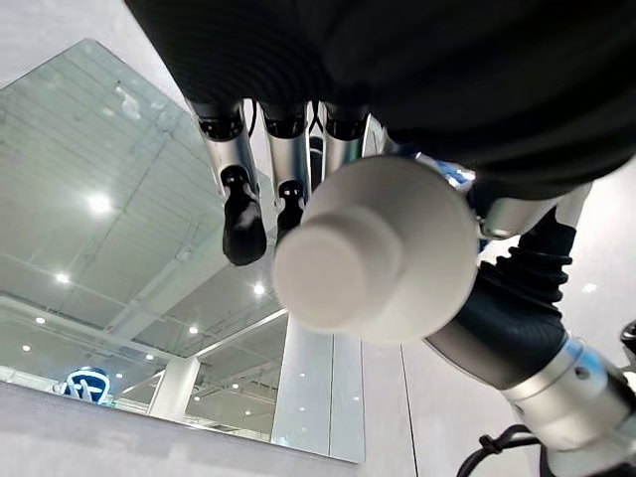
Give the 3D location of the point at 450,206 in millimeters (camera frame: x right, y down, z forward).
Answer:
(35, -14, 85)

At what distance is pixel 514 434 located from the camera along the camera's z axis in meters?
0.29

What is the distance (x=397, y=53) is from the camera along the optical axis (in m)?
0.05

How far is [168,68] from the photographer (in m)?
0.07

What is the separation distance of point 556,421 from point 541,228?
0.304 feet

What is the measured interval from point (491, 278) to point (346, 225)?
4.76 inches

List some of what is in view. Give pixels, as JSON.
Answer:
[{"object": "white cap", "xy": [372, 248]}]

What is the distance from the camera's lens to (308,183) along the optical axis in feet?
0.45

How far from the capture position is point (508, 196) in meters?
0.09

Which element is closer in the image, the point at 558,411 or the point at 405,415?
the point at 558,411

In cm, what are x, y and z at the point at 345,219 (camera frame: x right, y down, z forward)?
(0.6, -1.0, 8.4)

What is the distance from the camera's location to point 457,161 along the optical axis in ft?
0.25

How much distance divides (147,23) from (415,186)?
0.07 m

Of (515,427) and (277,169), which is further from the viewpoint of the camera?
(515,427)

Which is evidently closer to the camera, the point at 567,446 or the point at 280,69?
the point at 280,69

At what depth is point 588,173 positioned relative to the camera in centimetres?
6.4

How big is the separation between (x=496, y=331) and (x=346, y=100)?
4.98 inches

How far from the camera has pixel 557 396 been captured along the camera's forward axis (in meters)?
0.13
